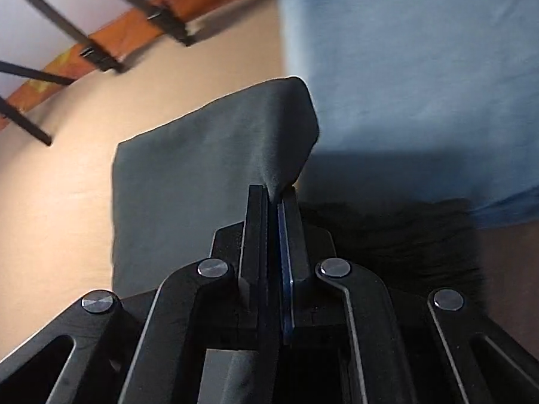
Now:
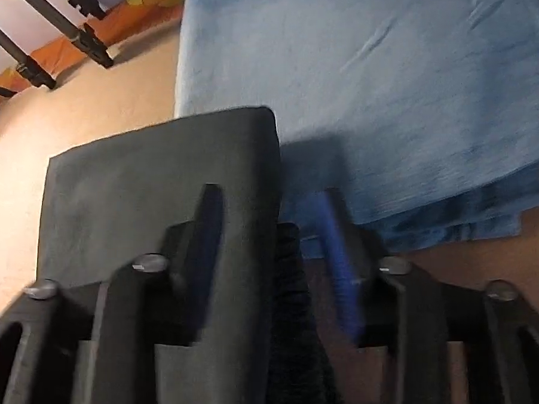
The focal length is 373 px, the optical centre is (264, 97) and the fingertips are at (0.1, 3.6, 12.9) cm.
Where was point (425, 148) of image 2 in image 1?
out of view
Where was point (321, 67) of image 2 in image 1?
[456, 36]
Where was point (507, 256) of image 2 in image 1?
out of view
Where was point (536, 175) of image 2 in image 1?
out of view
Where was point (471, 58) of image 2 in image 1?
out of view
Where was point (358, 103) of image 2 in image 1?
[503, 72]
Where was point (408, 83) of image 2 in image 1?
out of view
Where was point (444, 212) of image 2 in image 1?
out of view
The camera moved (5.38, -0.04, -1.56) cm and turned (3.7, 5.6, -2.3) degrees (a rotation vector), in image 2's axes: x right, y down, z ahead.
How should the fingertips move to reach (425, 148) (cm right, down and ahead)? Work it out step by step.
In image 1: out of view, so can't triangulate
Estimated depth ≈ 15.3 cm
Right of the camera ≈ 7.1 cm
Down from the camera ≈ 2.3 cm
From the fingertips = (right, down, depth) - fingertips = (7.1, 2.3, 15.3) - (0.1, 3.6, 12.9) = (7.0, -1.3, 2.4) cm
Between the fingers? no
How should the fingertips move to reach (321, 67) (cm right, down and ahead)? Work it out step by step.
In image 1: (456, 36)
Lens distortion: too large to triangulate
Estimated depth ≈ 20.4 cm
Right of the camera = (x - centre x) · depth / focal length = (321 - 264) · 20.4 / 373 = 3.1 cm
Down from the camera = (y - centre y) · depth / focal length = (67 - 97) · 20.4 / 373 = -1.6 cm
From the fingertips = (right, down, depth) - fingertips = (3.1, -1.6, 20.4) - (0.1, 3.6, 12.9) = (3.0, -5.2, 7.5) cm
Between the fingers? no
